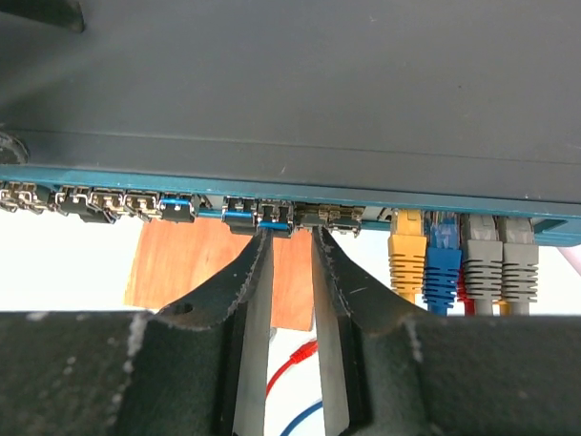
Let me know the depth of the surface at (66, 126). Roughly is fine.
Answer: 16 cm, roughly.
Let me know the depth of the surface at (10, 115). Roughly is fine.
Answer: 16 cm, roughly.
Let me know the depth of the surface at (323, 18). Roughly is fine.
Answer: 16 cm, roughly.
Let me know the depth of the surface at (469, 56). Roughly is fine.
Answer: 15 cm, roughly.
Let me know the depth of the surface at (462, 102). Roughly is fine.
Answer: 14 cm, roughly.
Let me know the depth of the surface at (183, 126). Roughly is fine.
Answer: 15 cm, roughly.
